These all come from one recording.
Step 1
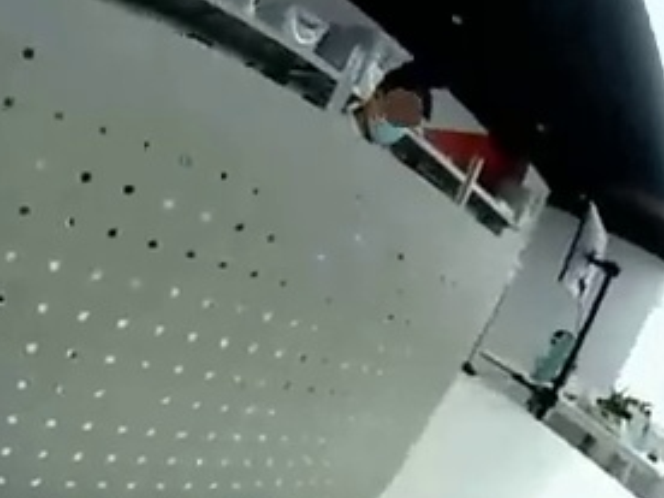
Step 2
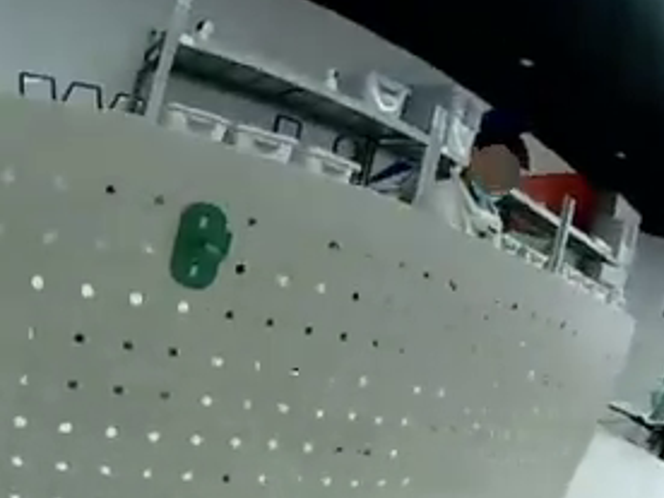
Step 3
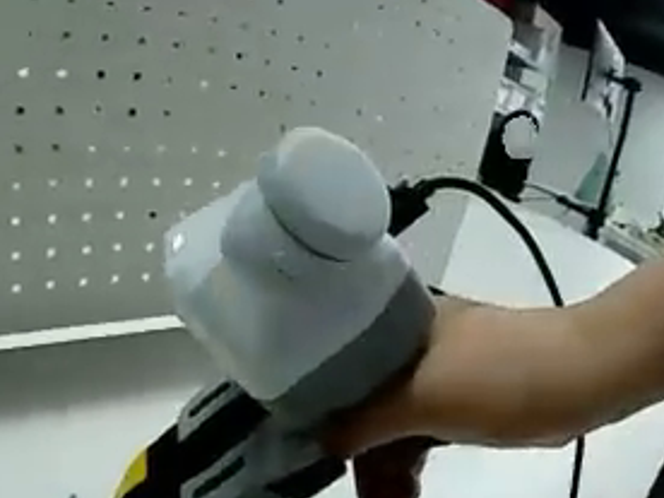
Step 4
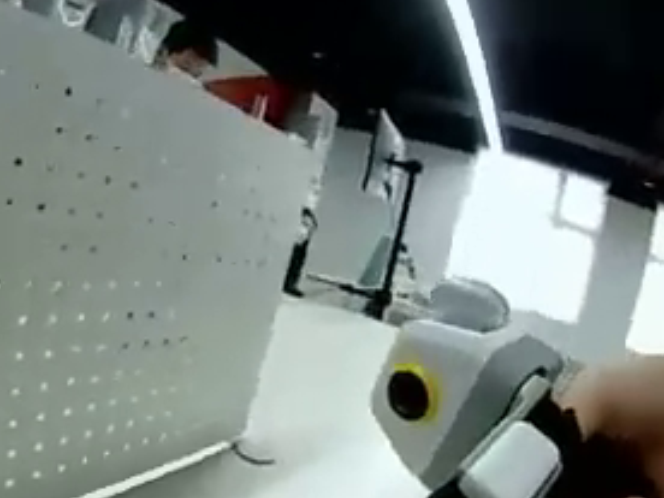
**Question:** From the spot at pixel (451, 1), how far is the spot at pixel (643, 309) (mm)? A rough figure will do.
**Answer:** 3660 mm

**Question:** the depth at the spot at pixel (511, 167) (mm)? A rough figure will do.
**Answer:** 5255 mm

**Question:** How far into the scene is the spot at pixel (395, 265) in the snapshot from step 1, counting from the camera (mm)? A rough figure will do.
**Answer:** 421 mm

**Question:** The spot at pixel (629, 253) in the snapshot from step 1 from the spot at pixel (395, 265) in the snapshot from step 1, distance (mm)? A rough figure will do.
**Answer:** 5376 mm

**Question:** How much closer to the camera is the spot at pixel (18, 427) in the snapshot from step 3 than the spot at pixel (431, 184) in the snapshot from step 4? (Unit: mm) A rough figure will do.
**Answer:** 5215 mm

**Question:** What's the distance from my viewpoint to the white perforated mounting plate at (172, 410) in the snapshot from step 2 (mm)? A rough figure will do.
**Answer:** 264 mm

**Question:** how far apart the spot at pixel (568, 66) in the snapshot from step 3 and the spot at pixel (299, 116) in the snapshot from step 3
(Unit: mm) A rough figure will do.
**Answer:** 5259 mm

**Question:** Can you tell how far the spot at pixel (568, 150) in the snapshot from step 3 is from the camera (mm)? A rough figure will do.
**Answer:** 4567 mm

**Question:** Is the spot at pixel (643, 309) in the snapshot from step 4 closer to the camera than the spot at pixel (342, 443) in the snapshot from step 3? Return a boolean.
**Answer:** false

